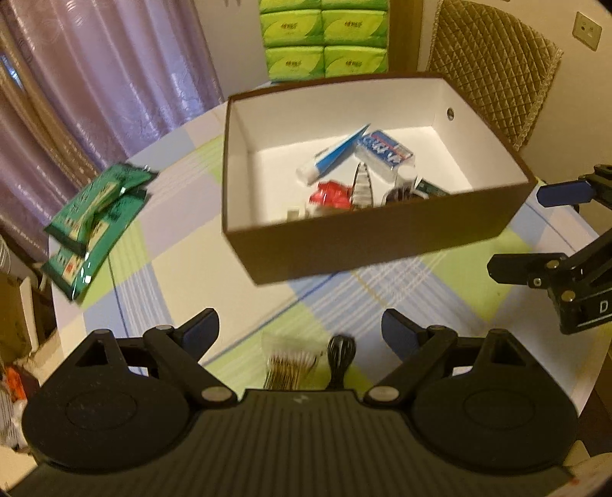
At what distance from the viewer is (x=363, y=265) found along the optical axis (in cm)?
32.8

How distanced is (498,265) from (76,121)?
4.692ft

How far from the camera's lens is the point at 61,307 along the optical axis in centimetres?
33.6

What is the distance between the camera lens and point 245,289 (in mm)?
334

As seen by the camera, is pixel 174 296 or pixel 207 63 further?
pixel 207 63

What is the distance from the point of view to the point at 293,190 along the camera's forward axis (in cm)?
40.3

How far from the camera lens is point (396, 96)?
38.8cm

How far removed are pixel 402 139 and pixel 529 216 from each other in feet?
0.81

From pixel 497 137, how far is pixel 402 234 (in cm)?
19.4

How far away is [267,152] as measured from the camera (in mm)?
450

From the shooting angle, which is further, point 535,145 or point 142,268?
point 535,145

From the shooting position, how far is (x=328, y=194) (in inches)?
13.62

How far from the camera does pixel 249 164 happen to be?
0.44 meters

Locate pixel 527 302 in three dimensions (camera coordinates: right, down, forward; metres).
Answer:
(0.289, 0.074, 0.275)

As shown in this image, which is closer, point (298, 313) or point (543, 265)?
point (543, 265)

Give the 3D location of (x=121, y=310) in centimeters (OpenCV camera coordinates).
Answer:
(-24.7, 9.0, 33.0)

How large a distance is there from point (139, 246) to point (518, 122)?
1.00 m
